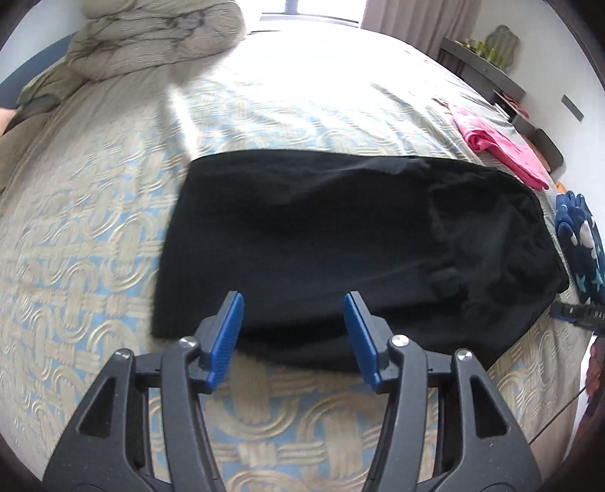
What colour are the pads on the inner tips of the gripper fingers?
Blue
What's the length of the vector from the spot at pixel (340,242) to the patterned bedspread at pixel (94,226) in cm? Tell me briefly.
They're about 25.5 centimetres apart.
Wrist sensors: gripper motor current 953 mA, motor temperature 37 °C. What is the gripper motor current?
953 mA
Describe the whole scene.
A gripper with two fingers is held over a bed with a patterned cover, where a dark piece of fabric is laid out. A bright cloth lies near the far right edge of the bed, and bunched-up bedding sits at the upper left. A window and a curtain are visible in the background.
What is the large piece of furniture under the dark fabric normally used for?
Sleeping or resting
